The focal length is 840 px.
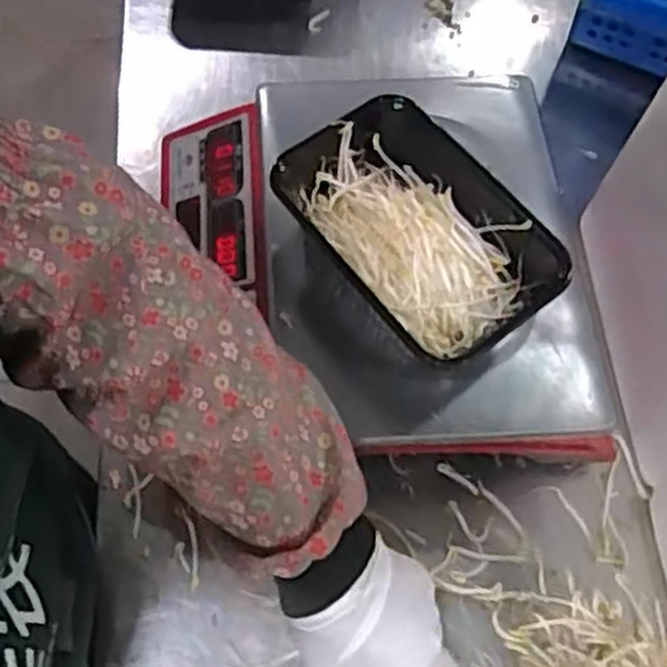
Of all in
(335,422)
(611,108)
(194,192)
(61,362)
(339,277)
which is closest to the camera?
(61,362)

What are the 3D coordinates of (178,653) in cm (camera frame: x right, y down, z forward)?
(-10.6, 21.5, 57.9)

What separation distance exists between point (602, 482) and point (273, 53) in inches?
18.97

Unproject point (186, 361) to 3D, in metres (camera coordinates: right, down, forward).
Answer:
(-0.072, 0.013, 0.405)

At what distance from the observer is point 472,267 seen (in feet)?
1.857

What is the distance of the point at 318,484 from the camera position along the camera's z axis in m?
0.464

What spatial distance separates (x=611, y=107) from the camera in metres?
0.853

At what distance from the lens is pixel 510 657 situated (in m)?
0.606

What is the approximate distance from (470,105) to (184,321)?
14.84 inches

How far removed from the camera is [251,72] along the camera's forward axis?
0.810 m

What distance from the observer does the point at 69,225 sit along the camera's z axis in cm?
34.5

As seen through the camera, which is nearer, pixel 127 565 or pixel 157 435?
pixel 157 435

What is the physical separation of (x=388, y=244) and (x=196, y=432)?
0.668 feet

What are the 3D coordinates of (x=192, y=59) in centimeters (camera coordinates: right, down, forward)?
(-14.2, -27.6, 81.3)

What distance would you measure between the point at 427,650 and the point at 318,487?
0.374ft

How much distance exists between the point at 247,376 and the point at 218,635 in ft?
0.774

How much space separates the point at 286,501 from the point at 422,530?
21.8cm

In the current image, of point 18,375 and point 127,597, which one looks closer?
point 18,375

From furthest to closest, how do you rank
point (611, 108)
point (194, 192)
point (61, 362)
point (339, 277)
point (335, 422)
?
point (611, 108), point (194, 192), point (339, 277), point (335, 422), point (61, 362)

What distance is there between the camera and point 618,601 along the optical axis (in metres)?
0.622

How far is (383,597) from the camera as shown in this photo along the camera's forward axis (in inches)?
18.61

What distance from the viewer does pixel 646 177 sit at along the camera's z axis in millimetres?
630

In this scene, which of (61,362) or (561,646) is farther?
(561,646)
